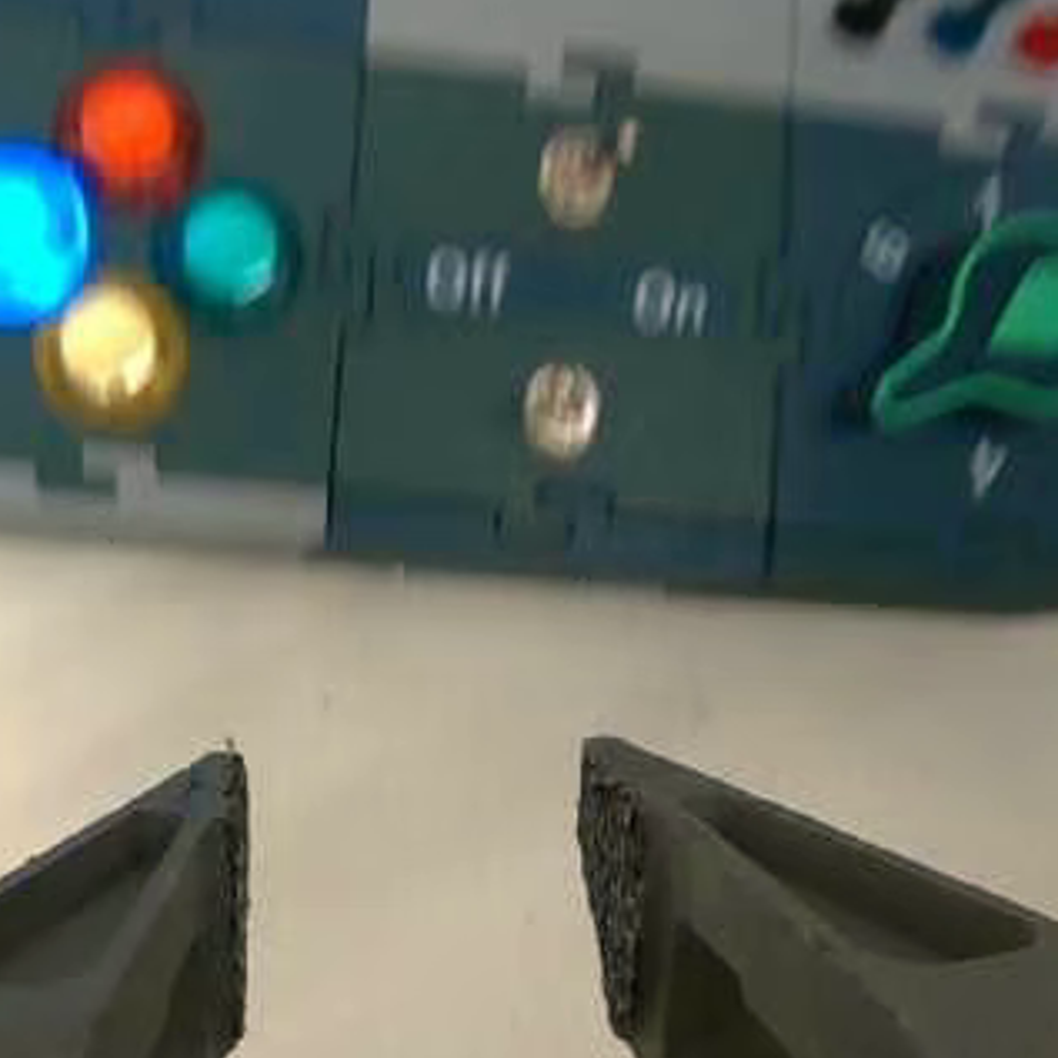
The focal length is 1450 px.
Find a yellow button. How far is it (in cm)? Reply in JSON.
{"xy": [108, 355], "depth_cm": 30.3}
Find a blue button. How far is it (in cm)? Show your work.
Pixel: (8, 235)
Edge pixels: (10, 141), (10, 332)
Size in the image = 332 - 141 = 191 px
Actual size ≈ 4.1 cm
Distance = focal length × actual size / size in the image = 1450 × 4.1 / 191 = 31.1 cm
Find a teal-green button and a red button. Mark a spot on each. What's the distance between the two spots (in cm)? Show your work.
Teal-green button: at (231, 248), depth ≈ 30.7 cm
Red button: at (128, 131), depth ≈ 30.6 cm
Offset in the image plane ≈ 3.3 cm
Depth offset = 30.7 - 30.6 = 0.1 cm
Straight-line distance = √(offset in the image plane² + depth offset²) = √(3.3² + 0.1²) = 3.3 cm
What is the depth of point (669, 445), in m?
0.32
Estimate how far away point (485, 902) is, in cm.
39.9
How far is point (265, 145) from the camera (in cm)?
31.8
